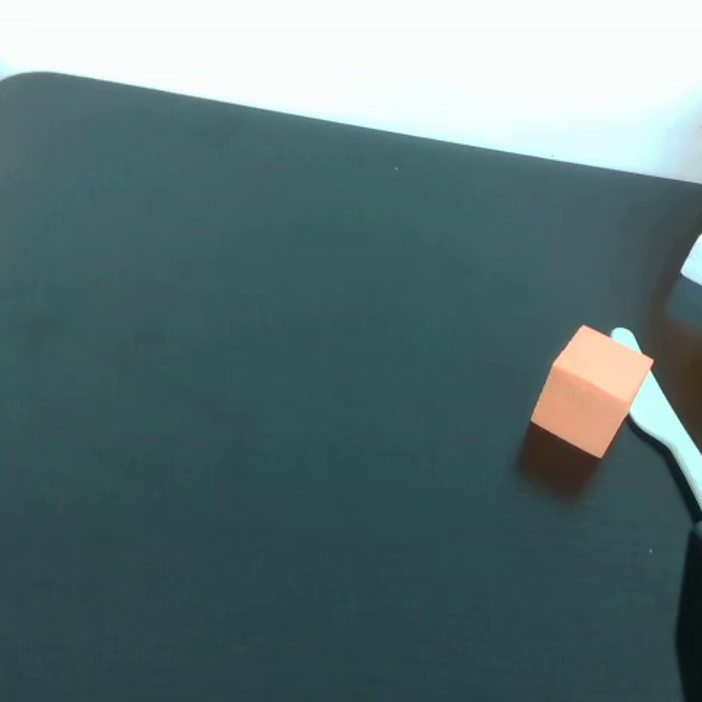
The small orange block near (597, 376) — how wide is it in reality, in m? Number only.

0.037

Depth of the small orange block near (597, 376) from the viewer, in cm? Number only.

39.7

